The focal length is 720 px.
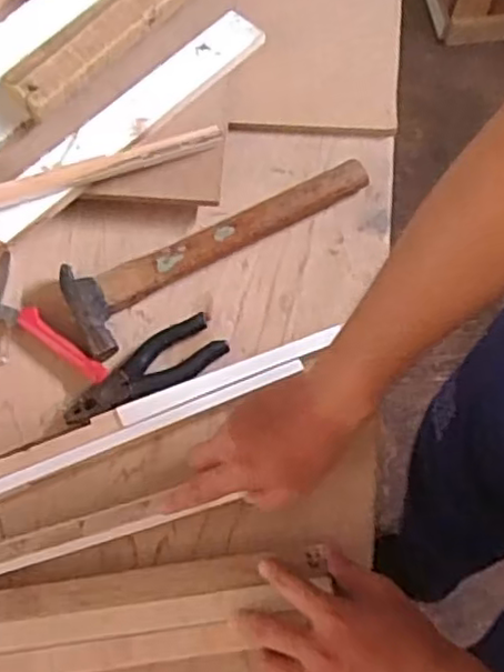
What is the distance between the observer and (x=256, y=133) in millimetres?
716

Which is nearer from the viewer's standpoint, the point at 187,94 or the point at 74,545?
the point at 74,545

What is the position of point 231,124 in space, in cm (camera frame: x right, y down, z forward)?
(-2.2, -21.7, 71.1)

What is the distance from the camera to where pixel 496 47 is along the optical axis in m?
1.723

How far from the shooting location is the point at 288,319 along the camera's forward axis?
645 mm

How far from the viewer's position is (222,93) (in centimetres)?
70.0

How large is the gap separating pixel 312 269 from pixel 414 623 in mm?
305

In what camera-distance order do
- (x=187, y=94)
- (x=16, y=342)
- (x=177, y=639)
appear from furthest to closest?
1. (x=187, y=94)
2. (x=16, y=342)
3. (x=177, y=639)

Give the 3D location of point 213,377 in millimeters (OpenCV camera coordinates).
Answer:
(-34, 31, 603)

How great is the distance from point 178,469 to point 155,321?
0.428 feet

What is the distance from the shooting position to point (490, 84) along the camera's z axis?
167.2cm

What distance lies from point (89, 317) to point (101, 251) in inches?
3.25

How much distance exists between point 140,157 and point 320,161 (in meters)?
0.177

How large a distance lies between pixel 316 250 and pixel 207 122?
0.171 m

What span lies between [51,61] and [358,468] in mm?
456

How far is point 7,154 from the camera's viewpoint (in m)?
0.654

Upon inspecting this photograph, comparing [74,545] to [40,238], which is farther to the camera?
[40,238]

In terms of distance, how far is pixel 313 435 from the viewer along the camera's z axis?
51.8 cm

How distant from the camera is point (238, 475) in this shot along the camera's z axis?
1.724 feet

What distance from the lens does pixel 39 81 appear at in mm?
629

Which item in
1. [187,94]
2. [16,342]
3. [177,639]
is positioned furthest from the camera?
[187,94]

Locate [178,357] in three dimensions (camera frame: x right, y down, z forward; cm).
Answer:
(-6.6, 1.6, 62.1)

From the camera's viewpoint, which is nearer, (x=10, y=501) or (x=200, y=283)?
(x=10, y=501)
